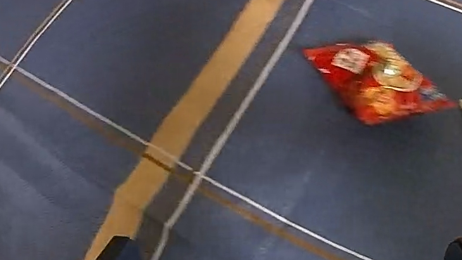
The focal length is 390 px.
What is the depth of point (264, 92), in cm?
27.7
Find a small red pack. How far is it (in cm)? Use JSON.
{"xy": [378, 85], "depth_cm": 23.4}
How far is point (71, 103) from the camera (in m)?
0.282
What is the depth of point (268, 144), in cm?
25.9
